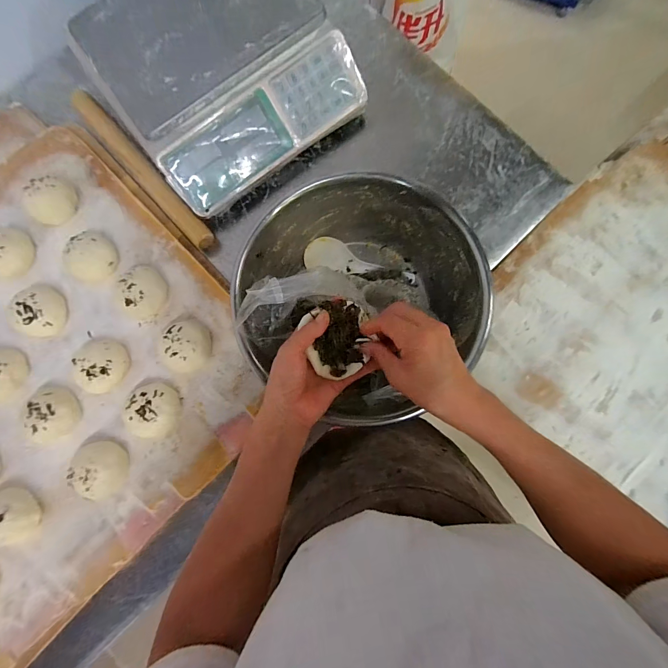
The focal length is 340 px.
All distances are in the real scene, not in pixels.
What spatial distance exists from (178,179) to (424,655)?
1.919 ft

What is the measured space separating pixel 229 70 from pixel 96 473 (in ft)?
1.901

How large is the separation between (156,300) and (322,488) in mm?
360

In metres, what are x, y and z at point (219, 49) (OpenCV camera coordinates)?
(-0.158, -0.396, 0.472)

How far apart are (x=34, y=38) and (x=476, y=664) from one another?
971mm

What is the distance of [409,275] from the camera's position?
1.751 feet

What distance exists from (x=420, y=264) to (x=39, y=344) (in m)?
0.579

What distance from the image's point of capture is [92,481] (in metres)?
0.455

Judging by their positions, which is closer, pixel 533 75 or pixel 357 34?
pixel 357 34

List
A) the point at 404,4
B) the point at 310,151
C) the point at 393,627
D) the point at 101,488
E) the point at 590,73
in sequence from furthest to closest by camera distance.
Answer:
the point at 590,73 > the point at 404,4 > the point at 310,151 > the point at 101,488 > the point at 393,627

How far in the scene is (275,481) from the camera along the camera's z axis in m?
0.327

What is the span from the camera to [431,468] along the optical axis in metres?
0.428

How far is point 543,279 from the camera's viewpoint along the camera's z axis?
0.583 meters

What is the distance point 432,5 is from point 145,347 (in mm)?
1124

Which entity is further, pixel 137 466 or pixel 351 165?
pixel 351 165

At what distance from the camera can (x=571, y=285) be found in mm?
578

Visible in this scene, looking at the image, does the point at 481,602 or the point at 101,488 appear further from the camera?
the point at 101,488

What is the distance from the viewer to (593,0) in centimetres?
147.7

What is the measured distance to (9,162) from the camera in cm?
55.0

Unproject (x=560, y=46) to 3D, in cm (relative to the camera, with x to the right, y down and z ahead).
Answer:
(104.3, -132.2, 155.4)

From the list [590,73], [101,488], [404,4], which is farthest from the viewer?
[590,73]

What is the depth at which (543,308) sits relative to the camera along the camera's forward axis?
0.576 meters

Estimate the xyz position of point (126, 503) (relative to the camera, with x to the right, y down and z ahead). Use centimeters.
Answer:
(-29.8, 24.4, 48.7)
